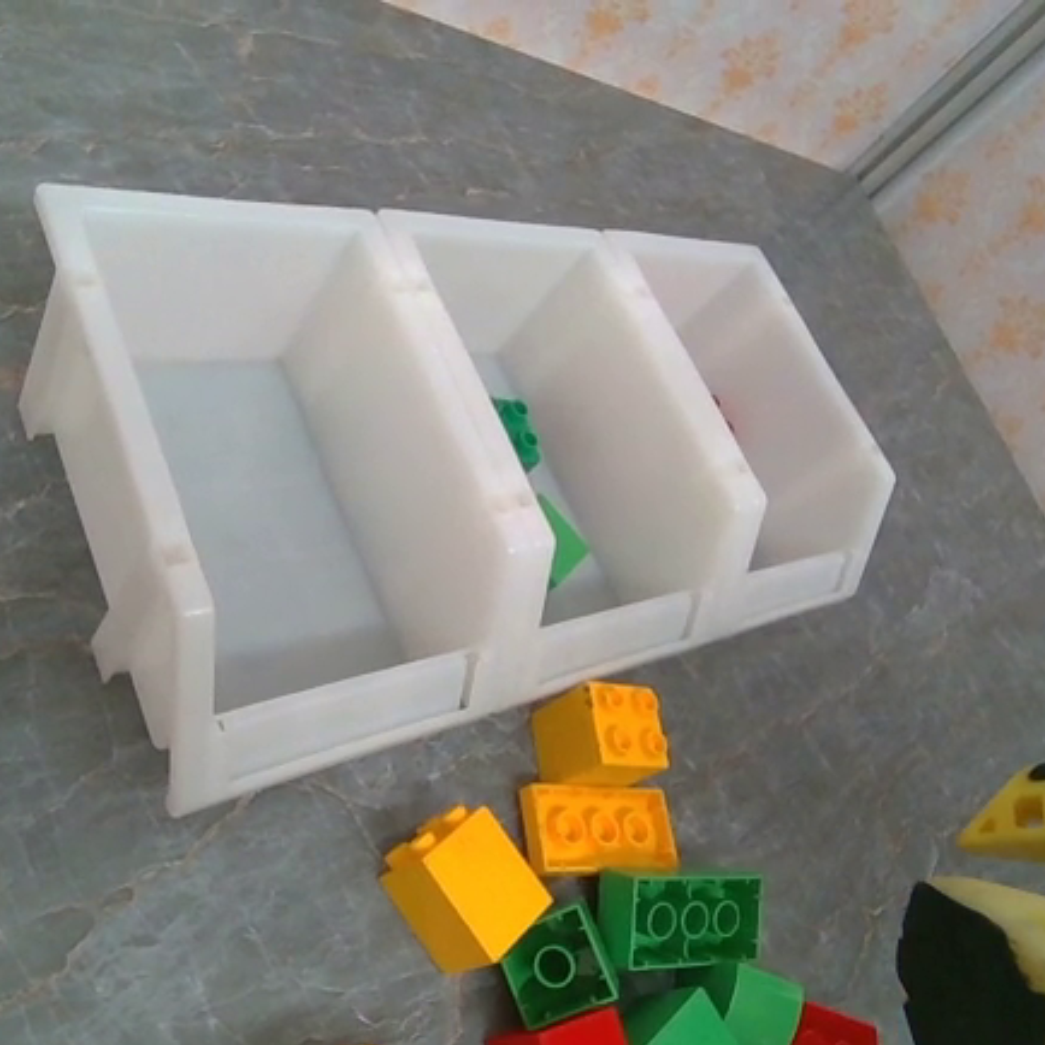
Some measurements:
required jaw opening for the green brick @ 557,969:
3.2 cm
the small orange-yellow rectangular plastic brick @ 461,880 width, estimated:
4.2 cm
the green brick @ 557,969–the small orange-yellow rectangular plastic brick @ 461,880 distance:
4.8 cm
